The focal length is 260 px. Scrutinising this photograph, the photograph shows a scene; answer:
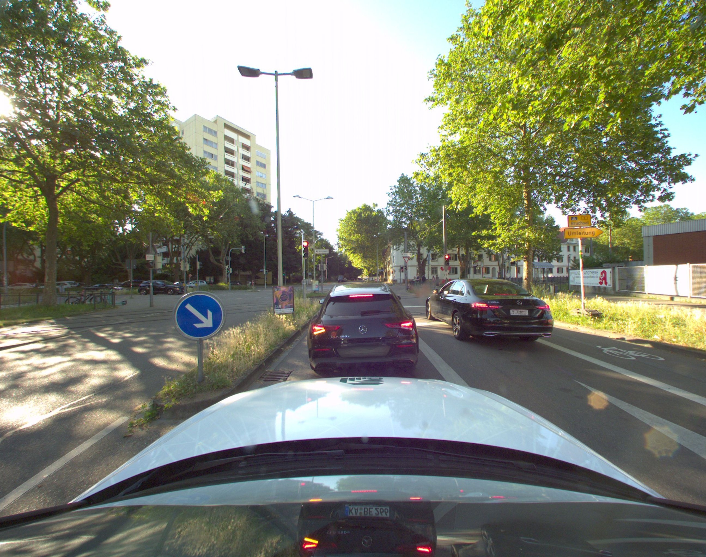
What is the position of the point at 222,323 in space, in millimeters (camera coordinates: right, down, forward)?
(-1924, 656, 3765)

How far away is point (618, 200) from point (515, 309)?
47.6 feet

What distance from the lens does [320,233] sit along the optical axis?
68640 millimetres

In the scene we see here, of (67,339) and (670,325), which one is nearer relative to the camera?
(670,325)

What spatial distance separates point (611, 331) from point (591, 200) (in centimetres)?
1369

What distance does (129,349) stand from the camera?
6206 mm

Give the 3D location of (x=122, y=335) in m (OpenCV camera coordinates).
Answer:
(-7.14, 1.76, 8.01)

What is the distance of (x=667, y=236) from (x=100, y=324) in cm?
3437

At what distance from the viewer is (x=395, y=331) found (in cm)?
376

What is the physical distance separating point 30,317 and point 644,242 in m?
38.4

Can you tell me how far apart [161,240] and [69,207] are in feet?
71.5

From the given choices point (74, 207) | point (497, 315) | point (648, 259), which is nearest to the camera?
point (497, 315)

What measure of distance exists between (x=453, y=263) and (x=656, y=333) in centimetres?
5439

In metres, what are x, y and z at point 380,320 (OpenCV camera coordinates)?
(0.32, 0.60, 3.68)

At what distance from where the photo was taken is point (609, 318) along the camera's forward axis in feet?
25.1

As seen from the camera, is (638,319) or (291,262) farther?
(291,262)

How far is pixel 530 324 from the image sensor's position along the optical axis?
5213mm

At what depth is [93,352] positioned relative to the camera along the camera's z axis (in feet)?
20.0

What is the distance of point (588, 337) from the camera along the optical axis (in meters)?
6.47

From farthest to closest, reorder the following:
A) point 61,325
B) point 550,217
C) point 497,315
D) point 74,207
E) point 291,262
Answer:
point 291,262 → point 550,217 → point 74,207 → point 61,325 → point 497,315

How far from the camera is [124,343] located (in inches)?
269

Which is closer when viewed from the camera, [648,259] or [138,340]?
[138,340]

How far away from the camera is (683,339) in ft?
18.2
